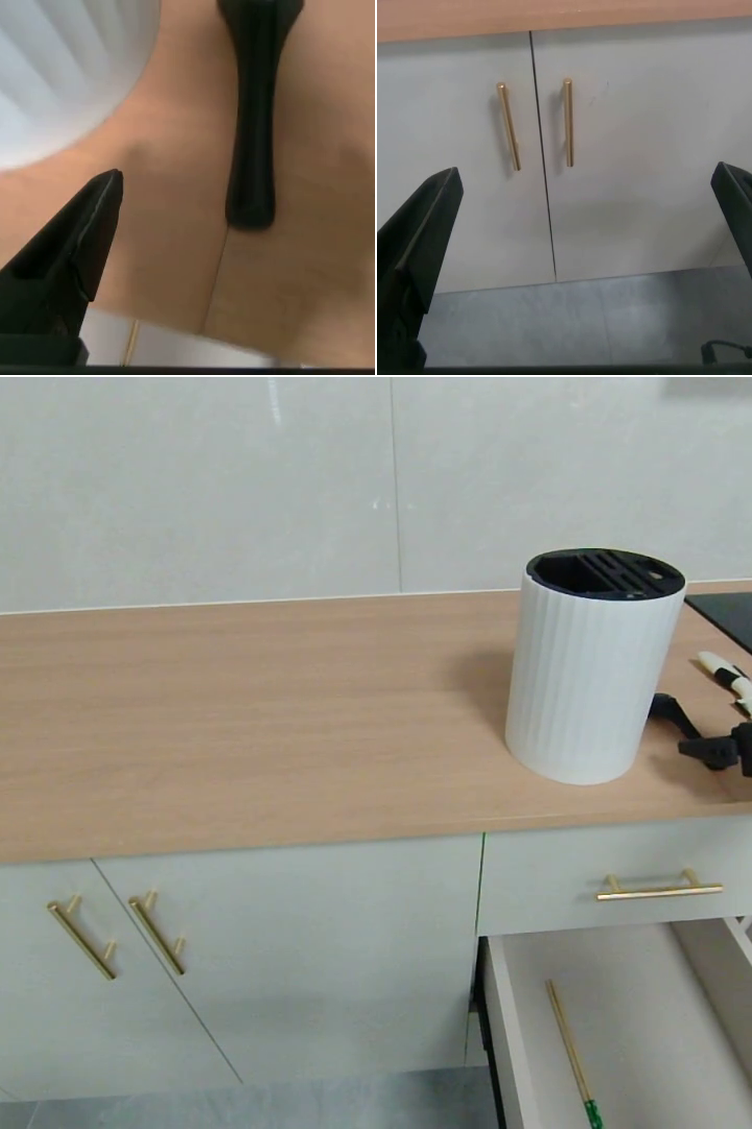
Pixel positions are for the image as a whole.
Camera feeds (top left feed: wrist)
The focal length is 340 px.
1. Depth check: is the holder at column 21, row 73 in front of the black handle at column 250, row 125 from the camera's point of view? Reply YES or NO.
YES
2. depth of the point at column 346, row 77
About 196 millimeters
3. distance camera the point at column 218, row 309
About 164 millimeters
4. Work out how far the point at column 280, row 105 is from the camera's viewpoint.
About 193 millimeters
5. Please verify whether the lens is less than 100 millimeters from the point at column 93, row 128. Reply YES or NO.
NO
